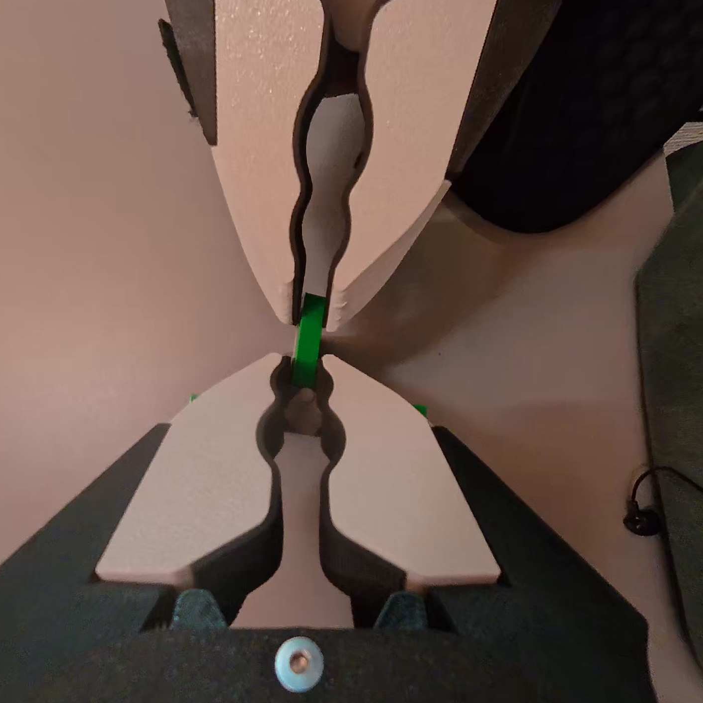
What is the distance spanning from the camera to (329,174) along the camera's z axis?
0.734 feet

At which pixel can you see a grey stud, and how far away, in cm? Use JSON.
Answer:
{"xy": [302, 409], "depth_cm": 13.4}

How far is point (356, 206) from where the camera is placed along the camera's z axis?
11.6 centimetres

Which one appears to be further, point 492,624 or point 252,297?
point 252,297

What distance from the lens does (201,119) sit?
10.7cm

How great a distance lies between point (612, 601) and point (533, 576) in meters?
0.012

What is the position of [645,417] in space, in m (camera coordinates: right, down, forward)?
(0.150, 0.037, 0.227)

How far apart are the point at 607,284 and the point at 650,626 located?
0.176 m

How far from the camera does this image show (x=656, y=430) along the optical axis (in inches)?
8.39

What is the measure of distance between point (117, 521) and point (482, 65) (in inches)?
4.98

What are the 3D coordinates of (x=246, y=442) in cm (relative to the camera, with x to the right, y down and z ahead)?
(-2.4, 2.1, 8.5)

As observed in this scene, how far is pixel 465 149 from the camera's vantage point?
11.2 cm

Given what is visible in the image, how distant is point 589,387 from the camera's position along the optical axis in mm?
226

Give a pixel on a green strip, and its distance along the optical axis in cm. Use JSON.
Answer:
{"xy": [308, 342], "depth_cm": 13.6}

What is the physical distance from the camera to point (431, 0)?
3.98 inches

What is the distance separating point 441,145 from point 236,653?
117mm

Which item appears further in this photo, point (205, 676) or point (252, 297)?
point (252, 297)

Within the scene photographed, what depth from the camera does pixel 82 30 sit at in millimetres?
216
